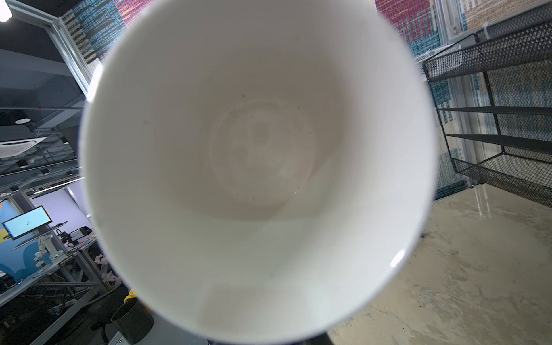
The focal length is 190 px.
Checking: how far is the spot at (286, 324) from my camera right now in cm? 6.0
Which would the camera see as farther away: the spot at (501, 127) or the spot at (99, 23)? spot at (99, 23)
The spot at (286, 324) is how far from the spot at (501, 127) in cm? 73.6
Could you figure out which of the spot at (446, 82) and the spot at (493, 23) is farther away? spot at (446, 82)
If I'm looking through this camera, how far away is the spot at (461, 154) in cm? 62.2
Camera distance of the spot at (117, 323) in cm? 59.1
